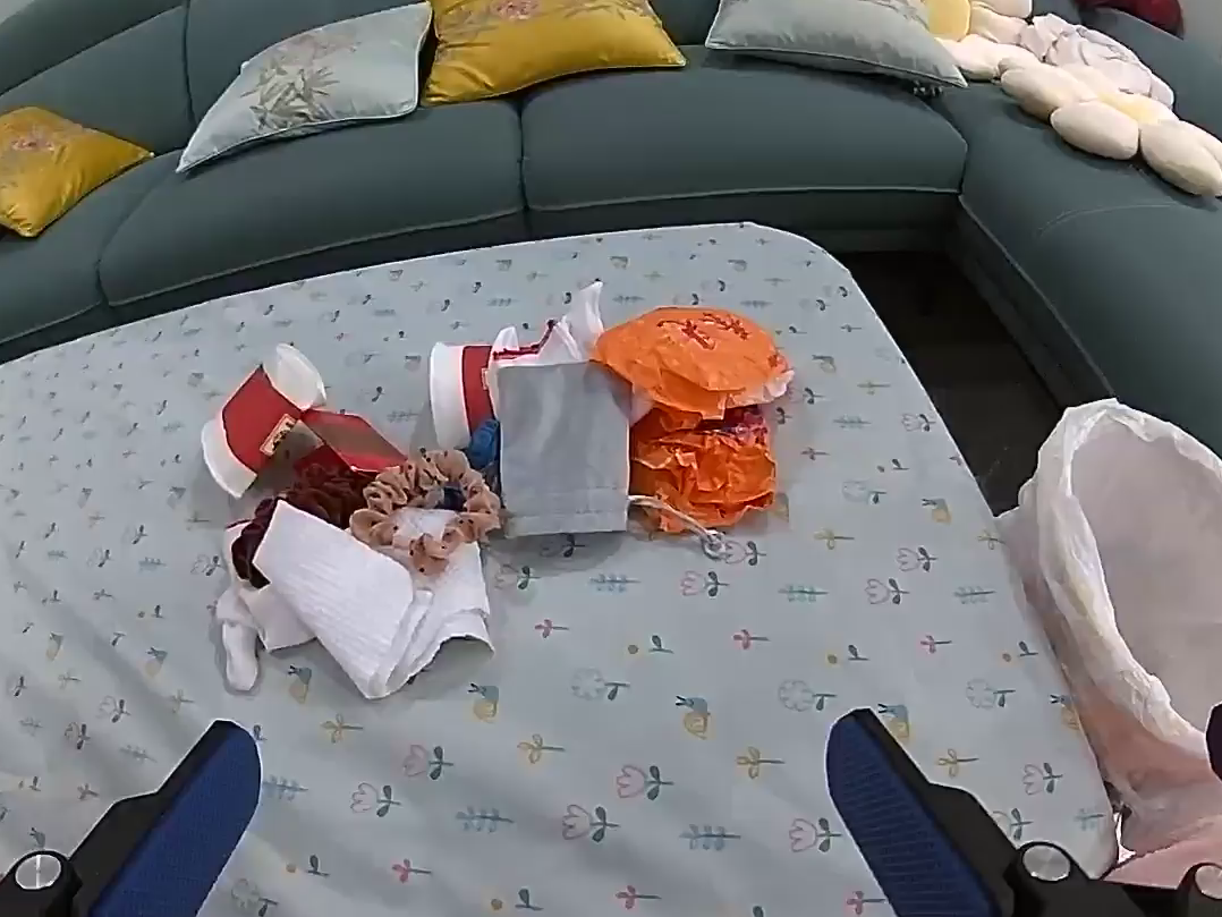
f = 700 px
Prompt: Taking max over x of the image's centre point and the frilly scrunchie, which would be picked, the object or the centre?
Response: the centre

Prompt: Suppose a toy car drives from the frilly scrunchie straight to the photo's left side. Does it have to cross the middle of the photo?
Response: no

